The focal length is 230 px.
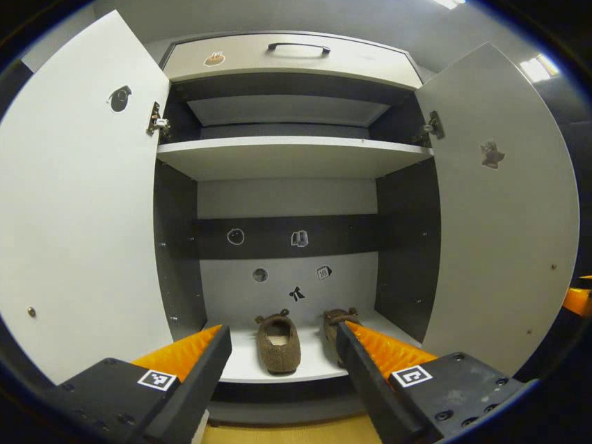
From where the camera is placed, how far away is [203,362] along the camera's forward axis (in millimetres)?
86

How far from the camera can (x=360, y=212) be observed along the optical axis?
24.01 inches

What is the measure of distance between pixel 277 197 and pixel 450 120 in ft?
1.494

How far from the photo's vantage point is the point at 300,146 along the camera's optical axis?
1.150 feet

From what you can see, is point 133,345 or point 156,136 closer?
point 133,345

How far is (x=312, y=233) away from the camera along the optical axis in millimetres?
585

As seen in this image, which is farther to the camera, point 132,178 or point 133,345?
point 132,178

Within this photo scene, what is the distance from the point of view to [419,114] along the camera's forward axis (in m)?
0.363

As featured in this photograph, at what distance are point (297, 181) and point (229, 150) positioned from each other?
0.881ft

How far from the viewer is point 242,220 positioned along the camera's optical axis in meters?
0.557

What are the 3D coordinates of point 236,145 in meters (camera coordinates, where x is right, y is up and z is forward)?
(-0.092, 0.139, 0.325)

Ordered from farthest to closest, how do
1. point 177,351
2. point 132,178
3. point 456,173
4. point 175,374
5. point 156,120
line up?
point 456,173 → point 156,120 → point 132,178 → point 177,351 → point 175,374

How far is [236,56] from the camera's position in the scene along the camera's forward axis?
0.970ft

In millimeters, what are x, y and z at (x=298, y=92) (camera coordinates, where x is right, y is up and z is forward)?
(10, 317, 407)

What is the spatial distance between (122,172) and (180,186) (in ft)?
0.818

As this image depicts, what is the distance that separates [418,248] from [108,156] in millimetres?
544

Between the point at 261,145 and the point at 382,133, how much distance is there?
383 millimetres

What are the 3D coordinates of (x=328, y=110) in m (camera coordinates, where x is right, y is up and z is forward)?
(0.091, 0.332, 0.513)

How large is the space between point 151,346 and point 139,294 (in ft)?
0.275

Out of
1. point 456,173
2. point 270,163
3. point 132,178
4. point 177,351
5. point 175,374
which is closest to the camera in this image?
point 175,374

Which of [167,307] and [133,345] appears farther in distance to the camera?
[167,307]

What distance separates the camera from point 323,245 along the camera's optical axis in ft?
1.930

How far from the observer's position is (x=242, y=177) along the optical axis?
546mm
